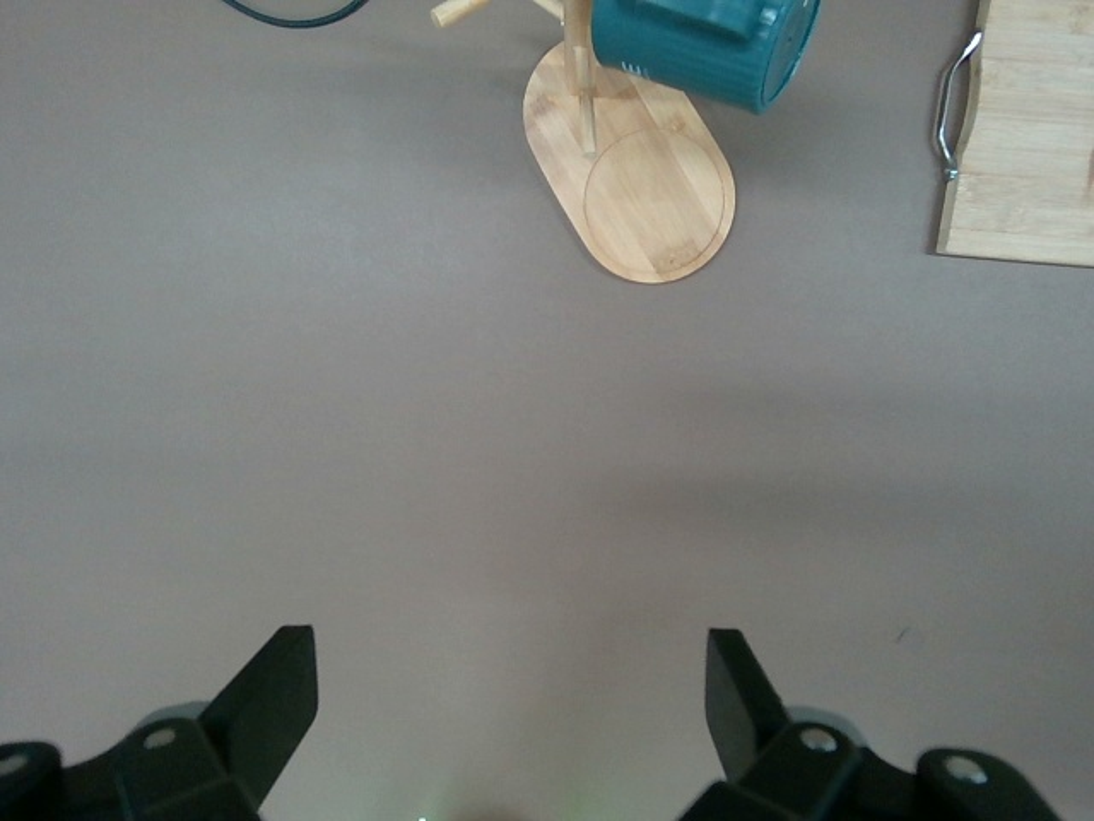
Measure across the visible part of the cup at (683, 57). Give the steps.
True size ≈ 11.1 cm
Opposite edges: (597, 57), (800, 57)
Apparent size = 800 - 597 = 203 px
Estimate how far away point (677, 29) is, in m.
0.322
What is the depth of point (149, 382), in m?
0.609
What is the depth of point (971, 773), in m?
0.094
